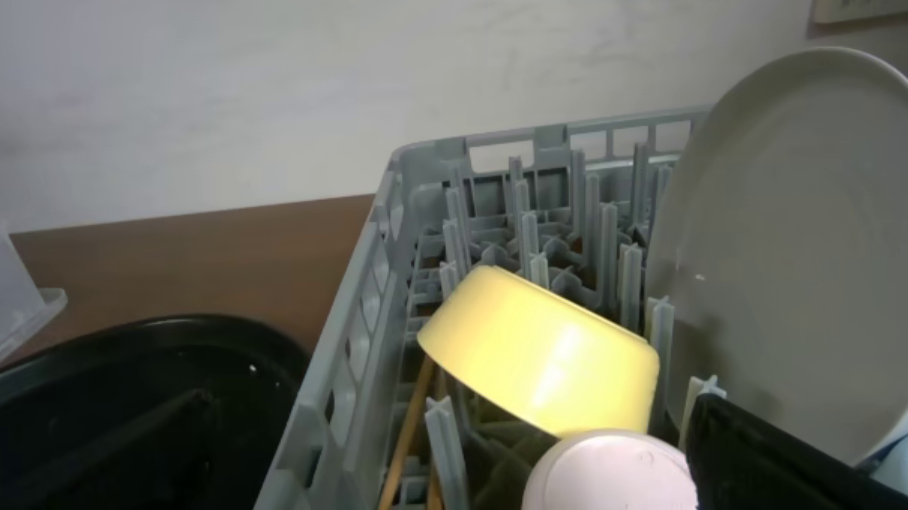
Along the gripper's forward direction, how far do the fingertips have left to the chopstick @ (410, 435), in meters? ~0.137m.
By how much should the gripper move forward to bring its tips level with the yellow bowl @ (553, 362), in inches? ~3.2in.
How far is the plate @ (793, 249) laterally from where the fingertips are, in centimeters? 15.9cm to the right.
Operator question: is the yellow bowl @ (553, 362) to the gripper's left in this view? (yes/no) No.
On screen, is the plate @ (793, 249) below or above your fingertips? Above.
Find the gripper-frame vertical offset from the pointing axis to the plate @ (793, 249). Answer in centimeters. 2.7cm down.
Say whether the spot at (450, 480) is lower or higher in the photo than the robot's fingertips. Lower.
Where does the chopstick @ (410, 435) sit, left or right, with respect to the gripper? Left.
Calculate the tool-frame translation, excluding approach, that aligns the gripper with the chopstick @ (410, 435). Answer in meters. 0.024m to the left, 0.150m down.
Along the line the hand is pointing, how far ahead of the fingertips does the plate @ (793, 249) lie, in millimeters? ~131mm.
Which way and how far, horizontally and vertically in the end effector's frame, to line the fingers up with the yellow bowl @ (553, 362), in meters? 0.040m to the right, 0.052m down.
